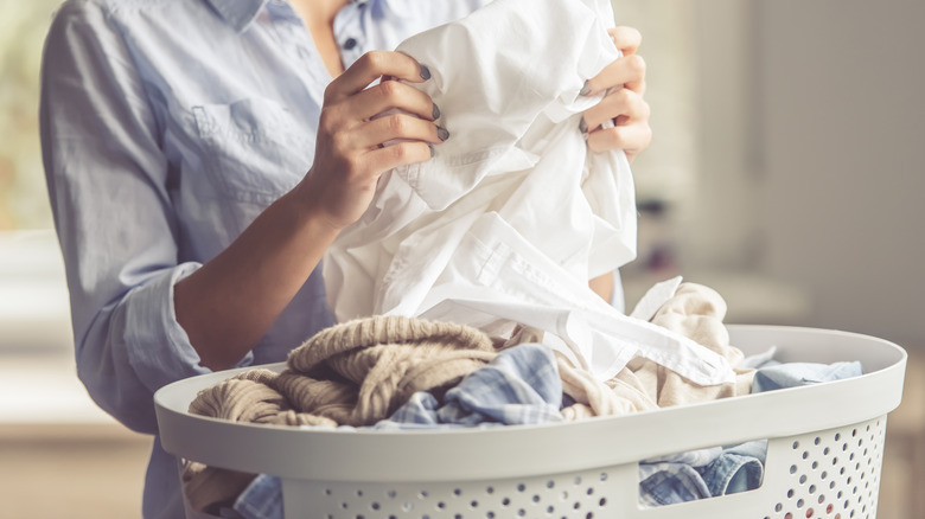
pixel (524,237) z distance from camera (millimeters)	1292
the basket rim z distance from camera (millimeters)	968
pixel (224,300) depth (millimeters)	1365
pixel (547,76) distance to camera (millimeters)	1197
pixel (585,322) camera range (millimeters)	1196
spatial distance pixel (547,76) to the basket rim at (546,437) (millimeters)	357
